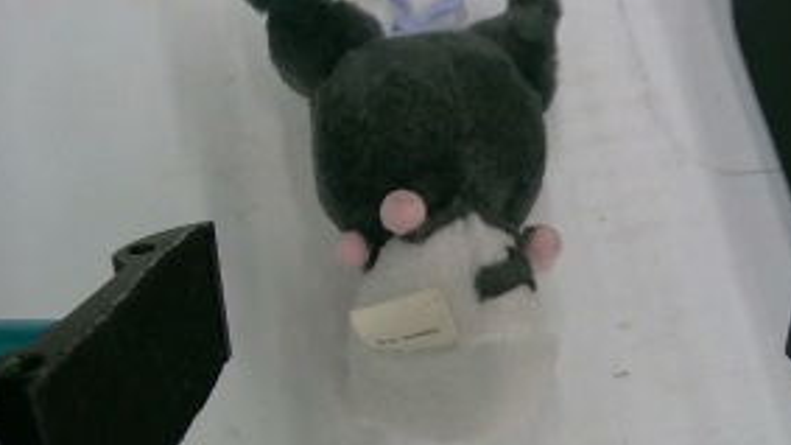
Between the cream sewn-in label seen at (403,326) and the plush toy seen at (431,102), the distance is 52 millimeters.
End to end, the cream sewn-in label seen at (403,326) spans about 18 millimeters.
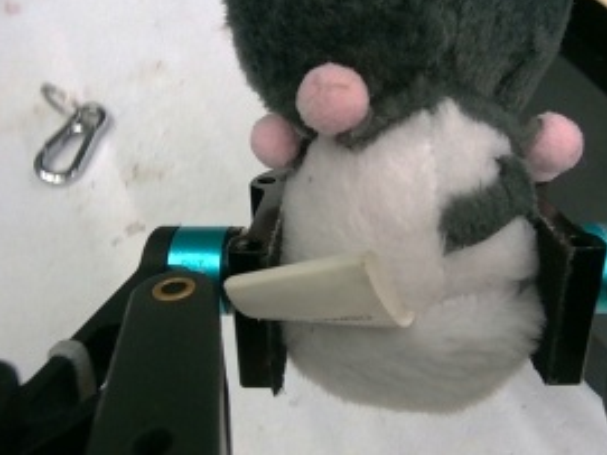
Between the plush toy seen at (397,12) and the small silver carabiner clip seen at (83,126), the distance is 240 millimeters.
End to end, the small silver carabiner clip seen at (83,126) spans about 48 millimeters.
